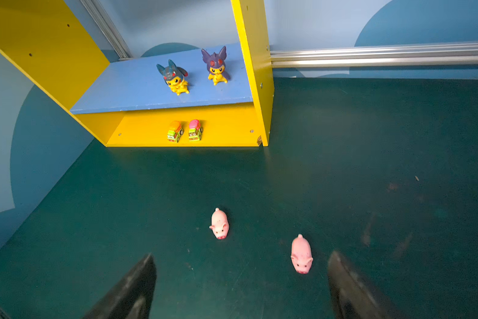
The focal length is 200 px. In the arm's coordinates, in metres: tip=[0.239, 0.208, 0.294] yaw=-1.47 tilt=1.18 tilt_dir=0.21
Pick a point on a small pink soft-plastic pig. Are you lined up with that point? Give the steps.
Small pink soft-plastic pig: pixel (302, 258)
Spot straight below the gripper: (283, 315)
Gap right in the picture ≈ 0.040 m
Gap up in the picture ≈ 0.065 m
Picture right, in the arm's axes = (cos(yaw), sin(yaw)) = (cos(-1.47), sin(-1.47)) = (0.101, -0.995)
Picture up, in the arm's axes = (-sin(yaw), cos(yaw)) = (0.995, 0.101)
Move = gap right × picture right + gap up × picture up = 0.040 × (0.101, -0.995) + 0.065 × (0.995, 0.101) = (0.069, -0.033) m
Goal = tip + move = (0.239, 0.208) + (0.069, -0.033) = (0.308, 0.175) m
Length of the move = √(0.069² + (-0.033)²) = 0.076 m
Lined up (within 0.02 m)? 0.076 ≥ 0.02, so no
